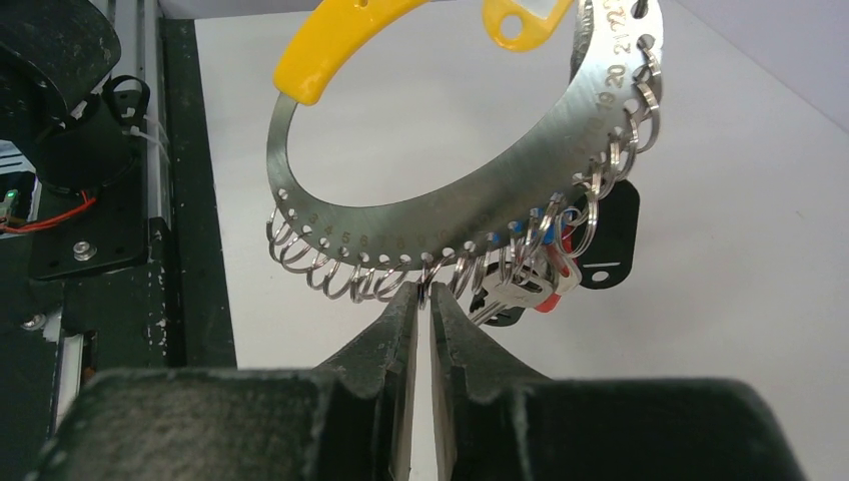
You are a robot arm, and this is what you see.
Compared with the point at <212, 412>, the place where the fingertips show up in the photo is higher.
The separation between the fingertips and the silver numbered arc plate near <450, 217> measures 3.0 cm.
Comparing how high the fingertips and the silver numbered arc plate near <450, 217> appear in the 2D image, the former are lower.
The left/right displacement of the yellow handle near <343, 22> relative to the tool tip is 2.2 cm left.
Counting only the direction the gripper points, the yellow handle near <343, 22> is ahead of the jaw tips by 4.6 cm.
